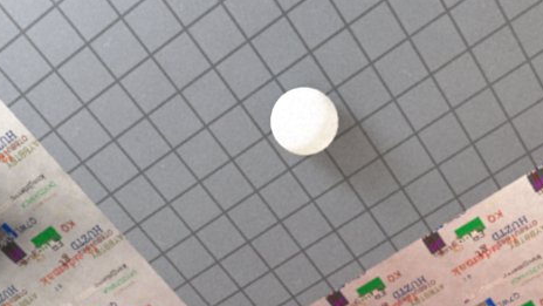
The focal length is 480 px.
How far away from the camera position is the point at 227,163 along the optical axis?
1.503 ft

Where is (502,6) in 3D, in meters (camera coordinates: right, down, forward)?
(0.197, -0.125, 0.404)

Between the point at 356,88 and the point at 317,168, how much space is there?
0.082m

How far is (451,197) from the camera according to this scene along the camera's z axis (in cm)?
45.5

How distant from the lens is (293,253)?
18.93 inches

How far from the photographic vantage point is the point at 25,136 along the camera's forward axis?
55.90 inches

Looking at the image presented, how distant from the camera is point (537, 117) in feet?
1.407

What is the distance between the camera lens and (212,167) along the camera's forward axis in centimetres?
46.0

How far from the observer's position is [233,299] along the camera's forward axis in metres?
0.499

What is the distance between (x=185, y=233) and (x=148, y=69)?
0.526 ft

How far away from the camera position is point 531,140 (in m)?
0.435

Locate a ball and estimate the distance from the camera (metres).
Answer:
(304,121), 0.385 metres

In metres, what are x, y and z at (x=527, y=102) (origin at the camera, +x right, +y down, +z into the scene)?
(0.232, -0.046, 0.426)
